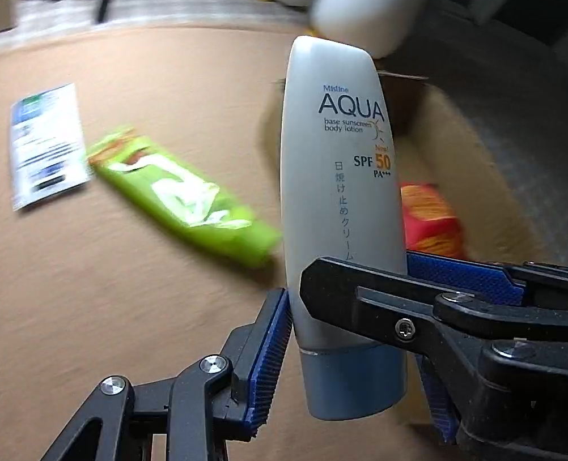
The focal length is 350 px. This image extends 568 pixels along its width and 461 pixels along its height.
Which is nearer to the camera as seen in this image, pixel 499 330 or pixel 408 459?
pixel 499 330

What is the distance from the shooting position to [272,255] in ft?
0.798

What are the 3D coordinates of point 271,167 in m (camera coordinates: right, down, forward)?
(-0.011, -0.050, 0.276)

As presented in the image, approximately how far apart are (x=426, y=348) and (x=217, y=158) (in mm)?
228

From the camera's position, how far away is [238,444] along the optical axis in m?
0.180

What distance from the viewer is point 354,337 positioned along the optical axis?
104mm

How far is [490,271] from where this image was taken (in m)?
0.111

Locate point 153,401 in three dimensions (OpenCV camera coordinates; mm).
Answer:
(-33, 41, 73)

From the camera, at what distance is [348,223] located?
0.107 m

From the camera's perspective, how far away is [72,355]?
173mm

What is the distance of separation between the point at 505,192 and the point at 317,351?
252 mm

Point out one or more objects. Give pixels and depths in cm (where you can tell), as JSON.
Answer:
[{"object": "tan carpet", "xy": [65, 302], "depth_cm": 18.5}, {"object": "blue-white leaflet", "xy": [45, 145]}, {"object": "white AQUA sunscreen tube", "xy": [340, 187], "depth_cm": 10.8}, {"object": "green packet", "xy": [178, 196], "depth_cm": 22.5}]

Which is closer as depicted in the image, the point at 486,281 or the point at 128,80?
the point at 486,281

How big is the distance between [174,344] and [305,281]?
0.440 ft

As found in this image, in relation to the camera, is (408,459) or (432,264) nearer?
(432,264)

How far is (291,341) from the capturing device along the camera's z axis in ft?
0.721

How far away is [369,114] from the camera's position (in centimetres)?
11.3

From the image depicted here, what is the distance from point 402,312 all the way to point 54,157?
9.95 inches
